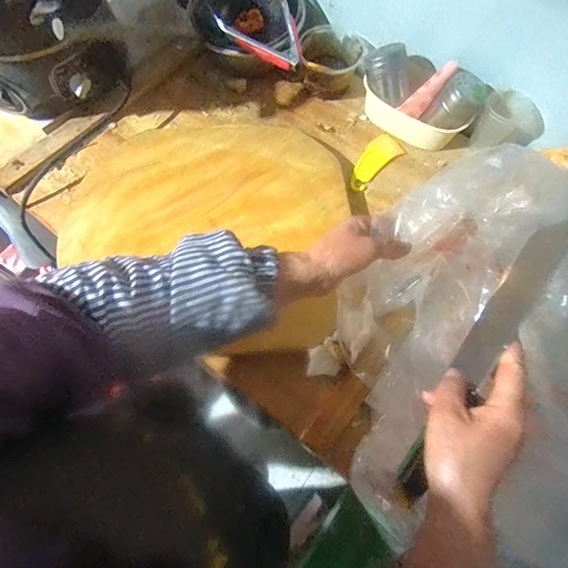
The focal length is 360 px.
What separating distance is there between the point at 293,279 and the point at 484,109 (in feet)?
1.363

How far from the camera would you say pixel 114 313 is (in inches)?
10.39

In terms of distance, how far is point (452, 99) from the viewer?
1.631 feet

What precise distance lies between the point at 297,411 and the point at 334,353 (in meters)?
0.082

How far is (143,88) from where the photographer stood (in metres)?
0.590

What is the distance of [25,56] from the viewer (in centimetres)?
46.0

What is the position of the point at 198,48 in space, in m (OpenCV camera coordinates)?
(-0.141, -0.389, 0.591)

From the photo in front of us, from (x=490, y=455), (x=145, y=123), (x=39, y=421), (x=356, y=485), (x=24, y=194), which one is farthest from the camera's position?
(x=145, y=123)

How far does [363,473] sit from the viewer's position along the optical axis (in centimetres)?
38.8

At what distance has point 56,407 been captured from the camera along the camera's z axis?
0.232 meters

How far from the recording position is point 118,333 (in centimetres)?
26.6

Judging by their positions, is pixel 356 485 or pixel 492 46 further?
pixel 492 46

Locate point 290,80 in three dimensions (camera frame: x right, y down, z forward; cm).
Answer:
(1.1, -34.7, 61.1)

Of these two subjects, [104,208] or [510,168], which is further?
[104,208]

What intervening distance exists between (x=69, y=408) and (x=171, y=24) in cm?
60.2

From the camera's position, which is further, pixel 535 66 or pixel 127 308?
pixel 535 66

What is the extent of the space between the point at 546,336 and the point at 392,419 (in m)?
0.239

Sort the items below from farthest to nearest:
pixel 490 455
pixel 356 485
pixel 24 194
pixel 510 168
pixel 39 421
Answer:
pixel 24 194 → pixel 356 485 → pixel 510 168 → pixel 490 455 → pixel 39 421

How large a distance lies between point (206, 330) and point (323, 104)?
47.4cm

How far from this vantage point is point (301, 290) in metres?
0.329

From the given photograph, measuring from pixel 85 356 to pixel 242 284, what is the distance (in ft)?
0.400

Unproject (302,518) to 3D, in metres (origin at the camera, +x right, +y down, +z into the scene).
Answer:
(0.046, 0.583, 0.891)

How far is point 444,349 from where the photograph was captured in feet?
1.374
